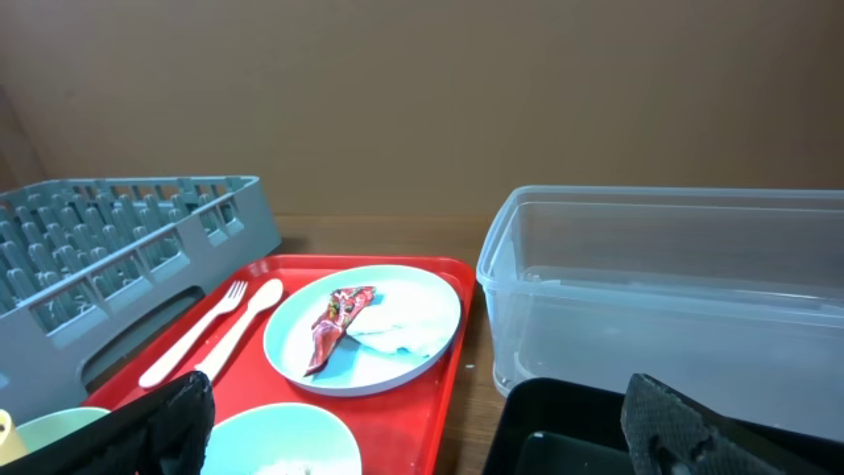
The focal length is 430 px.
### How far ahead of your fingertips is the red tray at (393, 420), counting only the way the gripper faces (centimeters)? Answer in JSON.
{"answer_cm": 16}

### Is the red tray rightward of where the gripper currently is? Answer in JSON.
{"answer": false}

